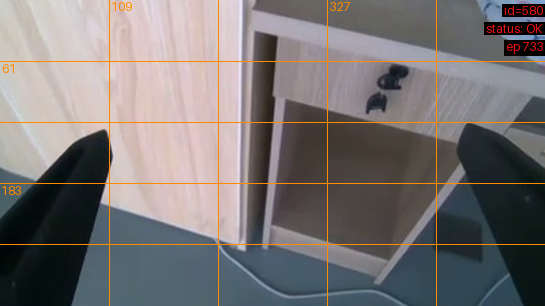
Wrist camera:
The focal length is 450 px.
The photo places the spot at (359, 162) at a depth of 1104 millimetres.
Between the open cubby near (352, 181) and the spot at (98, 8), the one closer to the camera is the spot at (98, 8).
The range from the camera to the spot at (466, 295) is 1092 millimetres.
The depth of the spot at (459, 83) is 531 millimetres.
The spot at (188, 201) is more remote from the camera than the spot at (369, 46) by 399 millimetres.
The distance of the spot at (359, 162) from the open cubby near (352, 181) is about 58 millimetres.
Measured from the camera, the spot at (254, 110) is 674 millimetres away.
